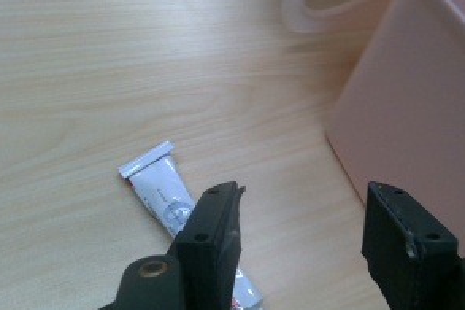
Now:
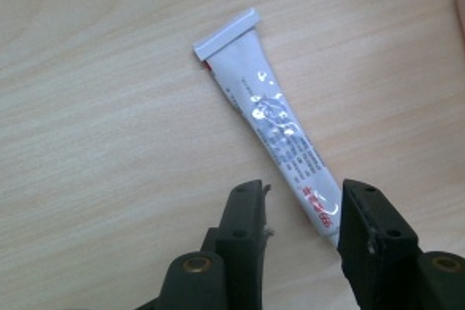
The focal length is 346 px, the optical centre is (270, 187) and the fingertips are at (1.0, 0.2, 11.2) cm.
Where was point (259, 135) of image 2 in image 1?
[171, 233]
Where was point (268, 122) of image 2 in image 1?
[178, 220]
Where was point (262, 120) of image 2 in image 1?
[173, 219]
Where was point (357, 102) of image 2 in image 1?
[260, 208]
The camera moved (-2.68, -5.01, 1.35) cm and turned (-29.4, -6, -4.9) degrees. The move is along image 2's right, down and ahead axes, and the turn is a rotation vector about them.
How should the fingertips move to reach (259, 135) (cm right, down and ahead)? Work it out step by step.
In image 1: (171, 233)
Lens distortion: small
With the camera's turn undone = (171, 233) rotated by (29.4, 6, 4.9) degrees = (208, 42)
Parallax in y = 42 - 135 = -93 px
Pixels from centre = 42 - 187 = -145 px
Depth = (focal length · move down - pixels from centre · move ahead) / parallax = (346 · (-5.01) - (-145) · 1.35) / (-93) = (-1733.46 - (-195.75)) / (-93) = -1537.71 / (-93) = 16.5 cm
Right of the camera = (x - centre x) · depth / focal length = (259 - 270) · 16.5 / 346 = -0.5 cm
Down from the camera = (y - centre y) · depth / focal length = (135 - 187) · 16.5 / 346 = -2.5 cm
Offset = (right, down, depth) - fingertips = (-0.5, -2.5, 16.5) - (1.0, 0.2, 11.2) = (-1.5, -2.7, 5.3) cm
Would closing now pinch that exact spot? no
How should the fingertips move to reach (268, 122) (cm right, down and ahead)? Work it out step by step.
In image 1: (178, 220)
Lens distortion: small
With the camera's turn undone = (178, 220) rotated by (29.4, 6, 4.9) degrees = (215, 27)
Parallax in y = 27 - 122 = -95 px
Pixels from centre = 27 - 187 = -160 px
Depth = (focal length · move down - pixels from centre · move ahead) / parallax = (346 · (-5.01) - (-160) · 1.35) / (-95) = (-1733.46 - (-216)) / (-95) = -1517.46 / (-95) = 16.0 cm
Right of the camera = (x - centre x) · depth / focal length = (268 - 270) · 16.0 / 346 = -0.1 cm
Down from the camera = (y - centre y) · depth / focal length = (122 - 187) · 16.0 / 346 = -3.0 cm
Offset = (right, down, depth) - fingertips = (-0.1, -3.0, 16.0) - (1.0, 0.2, 11.2) = (-1.1, -3.2, 4.8) cm
Would closing now pinch that exact spot? no
